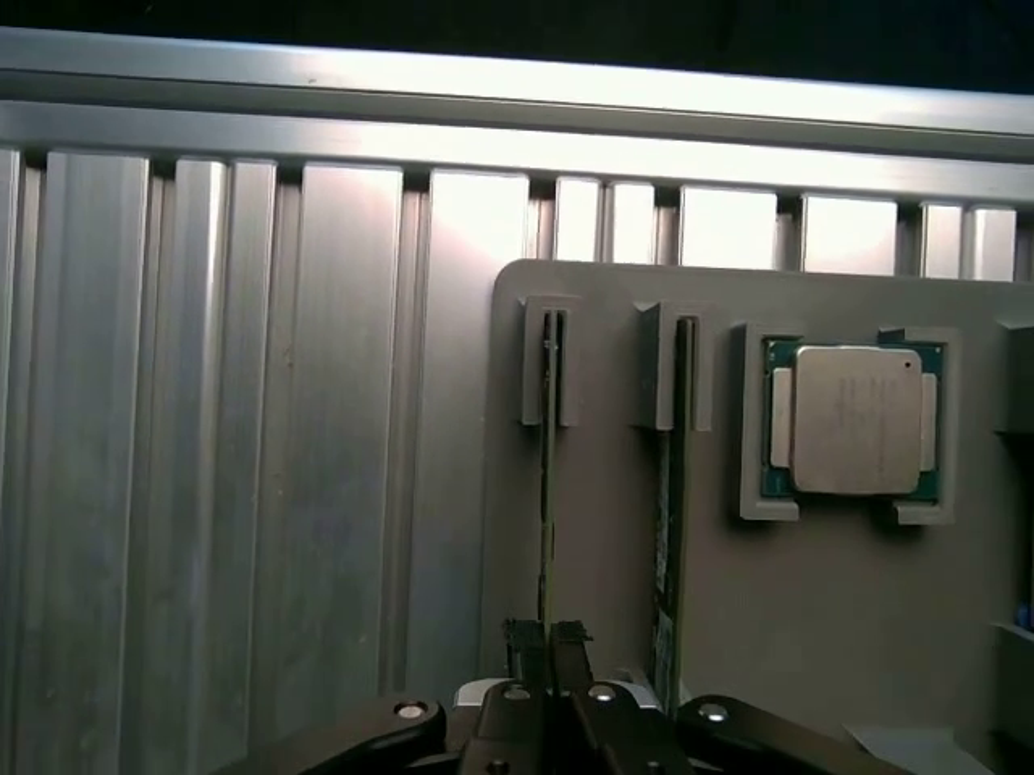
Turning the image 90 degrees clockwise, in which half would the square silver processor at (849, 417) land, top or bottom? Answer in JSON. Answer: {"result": "bottom"}
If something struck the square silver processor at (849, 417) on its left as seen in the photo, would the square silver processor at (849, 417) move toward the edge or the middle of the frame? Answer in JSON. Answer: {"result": "the edge"}
